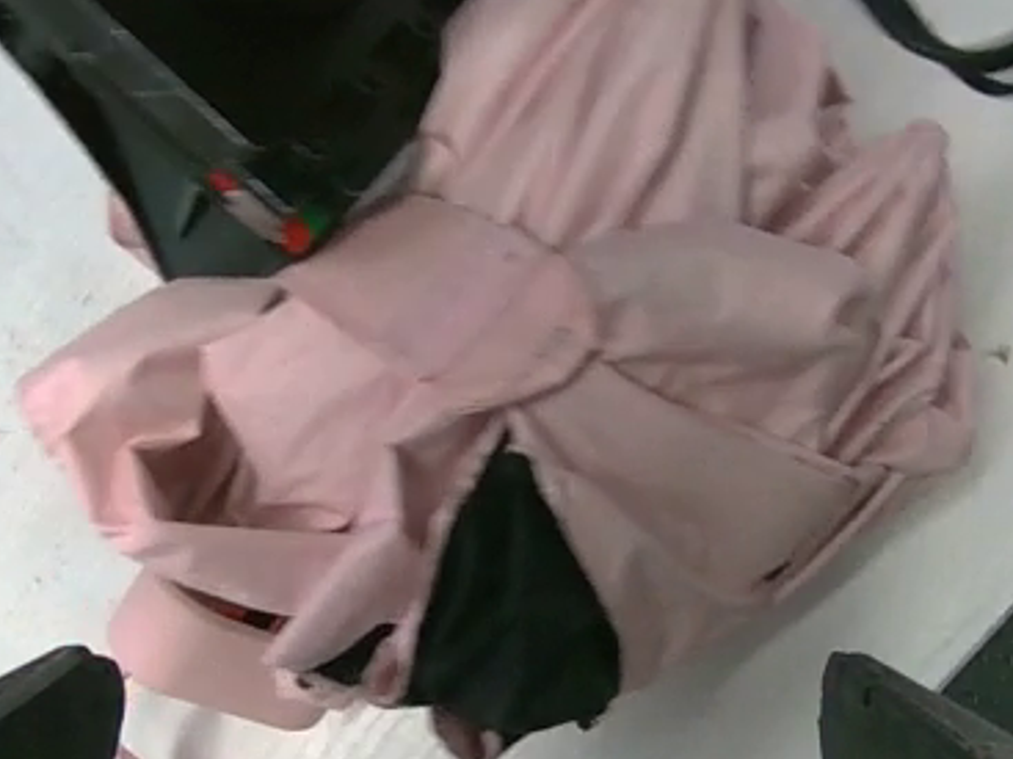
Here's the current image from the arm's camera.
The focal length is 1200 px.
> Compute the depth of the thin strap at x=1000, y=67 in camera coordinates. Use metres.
0.25 m.
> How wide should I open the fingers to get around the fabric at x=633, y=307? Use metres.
0.10 m.
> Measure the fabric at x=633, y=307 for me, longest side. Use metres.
0.17 m.
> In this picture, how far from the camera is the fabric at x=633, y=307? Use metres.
0.19 m.
